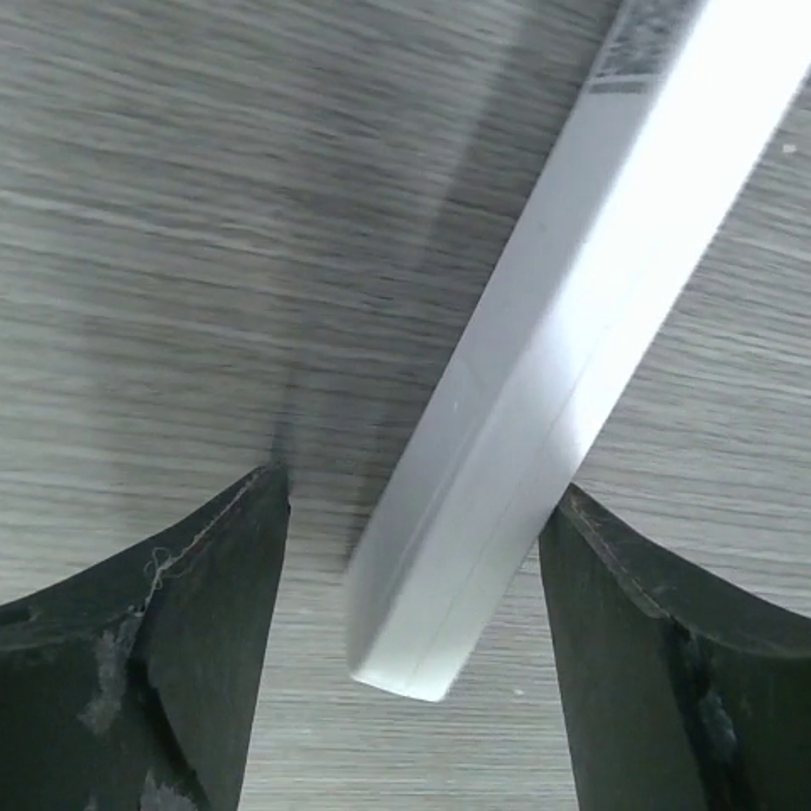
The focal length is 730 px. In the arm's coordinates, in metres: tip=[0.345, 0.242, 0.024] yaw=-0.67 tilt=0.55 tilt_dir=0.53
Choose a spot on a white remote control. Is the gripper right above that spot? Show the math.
White remote control: pixel (585, 323)
Going straight down, the gripper lands at: (409, 490)
Offset right in the image ≈ 0.023 m
Offset up in the image ≈ 0.040 m
Image right, in the arm's axes = (cos(yaw), sin(yaw)) = (cos(-0.67), sin(-0.67)) = (0.784, -0.621)
Image up, in the arm's axes = (-sin(yaw), cos(yaw)) = (0.621, 0.784)
Move = offset right · image right + offset up · image up = 0.023 · (0.784, -0.621) + 0.040 · (0.621, 0.784) = (0.043, 0.017) m
New position = tip + move = (0.345, 0.242) + (0.043, 0.017) = (0.388, 0.259) m
Length of the move = √(0.043² + 0.017²) = 0.046 m
Lined up (within 0.02 m)? 0.046 ≥ 0.02, so no
